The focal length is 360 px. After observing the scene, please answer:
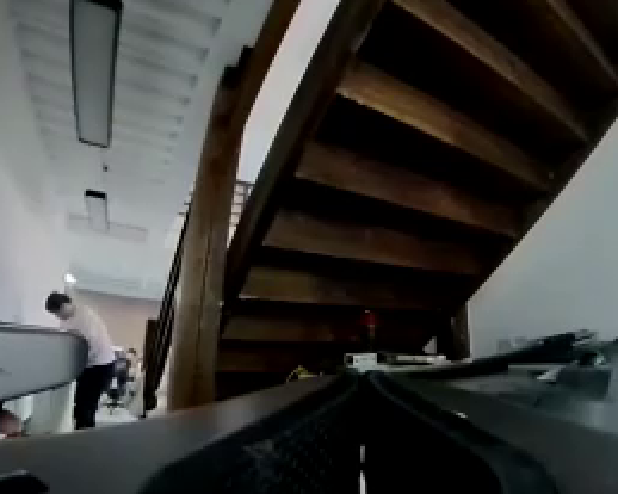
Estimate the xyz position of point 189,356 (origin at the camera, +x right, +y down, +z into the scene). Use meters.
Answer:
(-0.443, 0.409, 1.326)

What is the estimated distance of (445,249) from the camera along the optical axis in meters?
1.63

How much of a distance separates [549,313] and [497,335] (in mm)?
324

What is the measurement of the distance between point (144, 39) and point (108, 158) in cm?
153.4

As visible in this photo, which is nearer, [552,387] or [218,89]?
[552,387]

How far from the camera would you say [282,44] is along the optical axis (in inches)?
47.19

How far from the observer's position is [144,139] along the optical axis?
2676 millimetres

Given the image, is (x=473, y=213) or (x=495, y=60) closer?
(x=495, y=60)

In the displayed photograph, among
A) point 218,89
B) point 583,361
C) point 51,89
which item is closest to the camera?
point 583,361

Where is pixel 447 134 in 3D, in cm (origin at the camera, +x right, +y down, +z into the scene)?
(46.1, -37.2, 110.7)

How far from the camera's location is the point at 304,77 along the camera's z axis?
1.03 metres

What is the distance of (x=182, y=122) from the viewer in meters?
2.44

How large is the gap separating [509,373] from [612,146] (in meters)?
1.37

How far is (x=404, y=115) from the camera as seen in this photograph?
1.02 meters

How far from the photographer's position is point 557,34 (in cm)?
93.7

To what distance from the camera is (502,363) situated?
1.781 ft

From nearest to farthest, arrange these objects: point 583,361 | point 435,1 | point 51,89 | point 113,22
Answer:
point 583,361, point 435,1, point 113,22, point 51,89

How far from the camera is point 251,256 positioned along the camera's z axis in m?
1.27

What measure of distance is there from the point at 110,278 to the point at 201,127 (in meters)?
3.27

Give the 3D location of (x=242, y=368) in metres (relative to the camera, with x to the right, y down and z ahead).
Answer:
(-0.316, 0.571, 1.690)

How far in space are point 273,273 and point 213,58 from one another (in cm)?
109.9

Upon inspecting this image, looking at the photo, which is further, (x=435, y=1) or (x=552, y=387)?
(x=435, y=1)

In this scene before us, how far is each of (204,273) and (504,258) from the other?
1.43 metres
